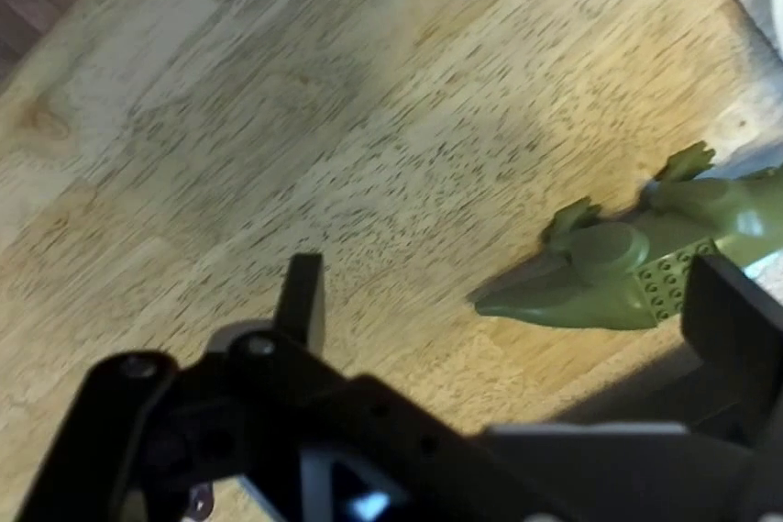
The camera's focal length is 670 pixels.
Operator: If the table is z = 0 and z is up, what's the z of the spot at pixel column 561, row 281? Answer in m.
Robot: Its height is 0.023 m.
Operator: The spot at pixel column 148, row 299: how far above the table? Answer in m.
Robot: It's 0.000 m up.
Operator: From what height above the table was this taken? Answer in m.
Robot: It's 0.269 m up.
